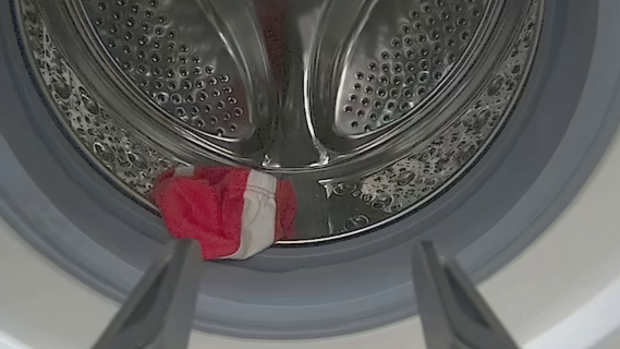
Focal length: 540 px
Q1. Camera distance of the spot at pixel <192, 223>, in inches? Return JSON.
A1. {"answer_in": 13.4}

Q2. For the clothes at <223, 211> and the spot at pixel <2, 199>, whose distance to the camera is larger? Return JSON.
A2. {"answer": "clothes at <223, 211>"}

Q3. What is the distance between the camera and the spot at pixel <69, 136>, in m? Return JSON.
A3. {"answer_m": 0.309}

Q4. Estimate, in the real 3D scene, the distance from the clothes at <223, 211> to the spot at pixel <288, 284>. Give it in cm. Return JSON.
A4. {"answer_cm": 6.8}

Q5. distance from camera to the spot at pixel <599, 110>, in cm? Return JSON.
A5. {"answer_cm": 24.4}

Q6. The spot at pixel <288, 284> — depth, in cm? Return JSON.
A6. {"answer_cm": 32.2}

